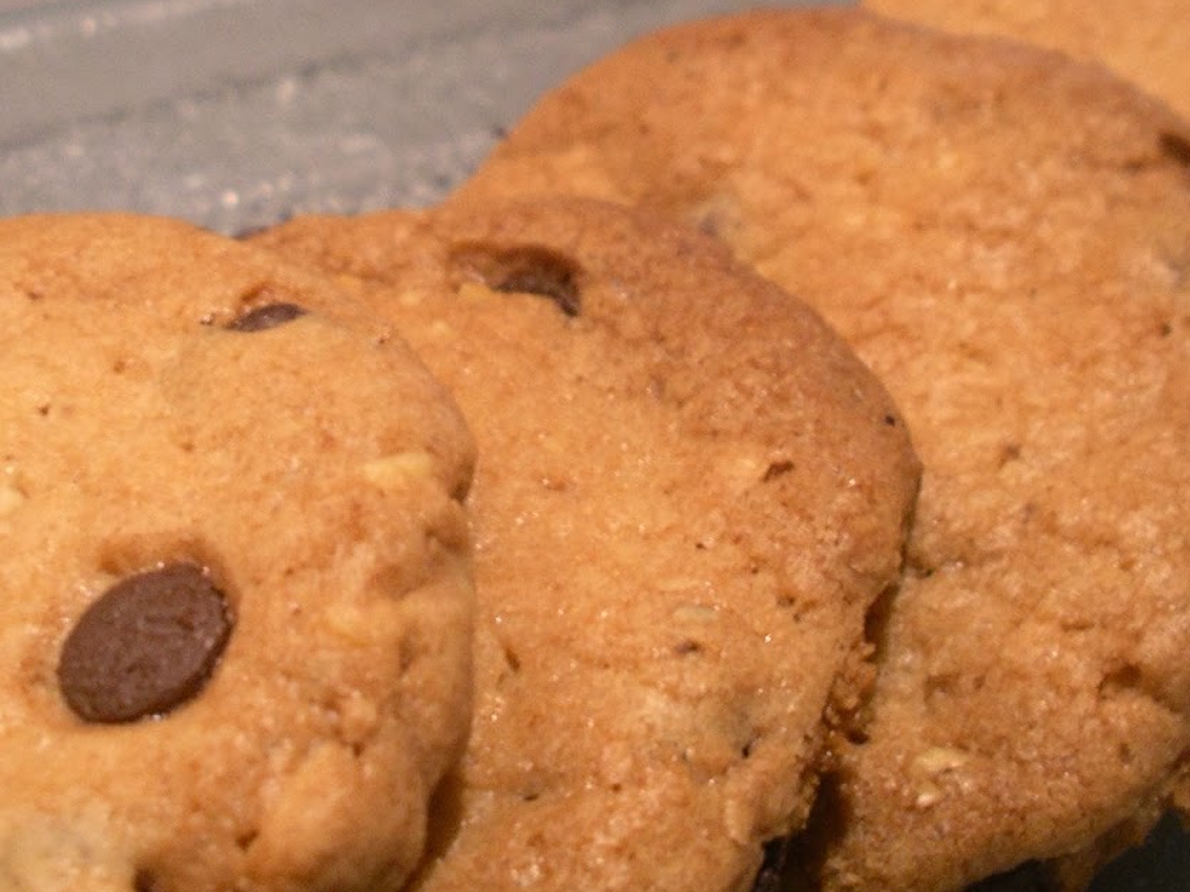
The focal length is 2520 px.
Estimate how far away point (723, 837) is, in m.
0.142
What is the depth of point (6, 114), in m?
0.209
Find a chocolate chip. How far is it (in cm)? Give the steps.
Pixel: (144, 646)
Opposite edges: (67, 704), (217, 589)
Span in the image = sqrt((217 - 67)**2 + (704 - 589)**2) = 189 px
Actual span ~ 1.1 cm
Distance from the camera = focal length * actual span / span in the image = 2520 * 1.1 / 189 = 14.7 cm
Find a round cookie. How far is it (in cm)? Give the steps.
Pixel: (1029, 433)
Opposite edges: (844, 9), (1159, 817)
Span in the image = sqrt((1159 - 844)**2 + (817 - 9)**2) = 867 px
Actual span ~ 5.7 cm
Distance from the camera = focal length * actual span / span in the image = 2520 * 5.7 / 867 = 16.6 cm
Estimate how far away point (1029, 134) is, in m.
0.183
